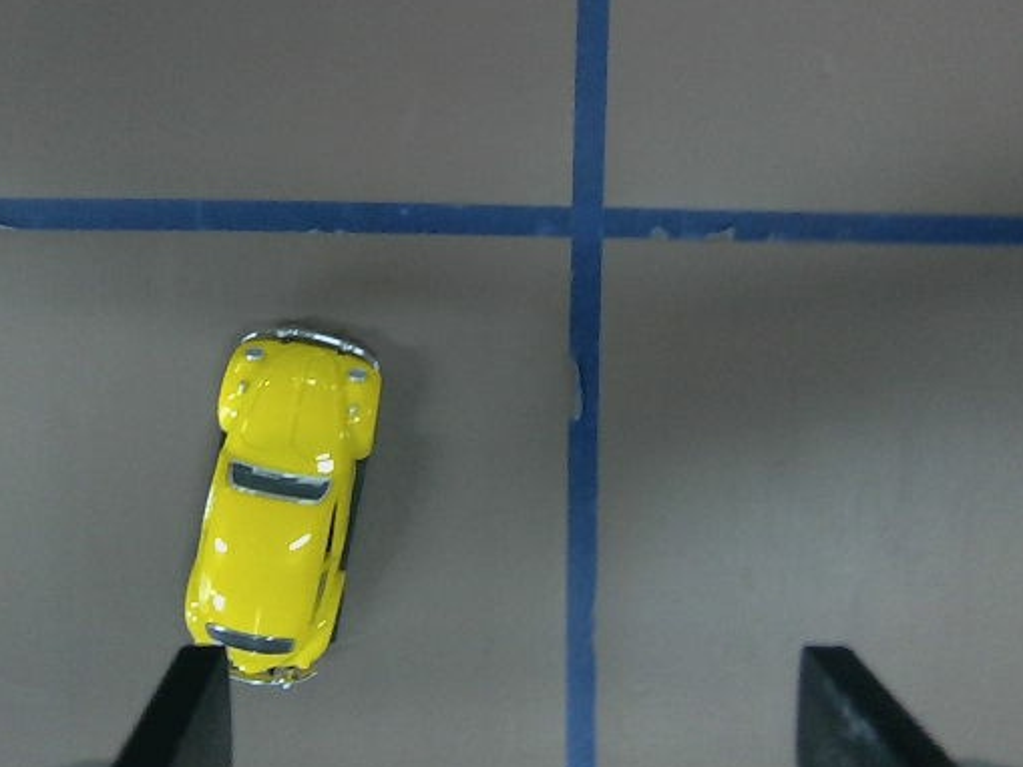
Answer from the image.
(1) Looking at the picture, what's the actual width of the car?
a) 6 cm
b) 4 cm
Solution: b) 4 cm
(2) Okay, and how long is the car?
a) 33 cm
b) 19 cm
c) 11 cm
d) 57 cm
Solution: c) 11 cm
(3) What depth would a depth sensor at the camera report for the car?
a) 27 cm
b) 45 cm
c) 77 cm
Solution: a) 27 cm
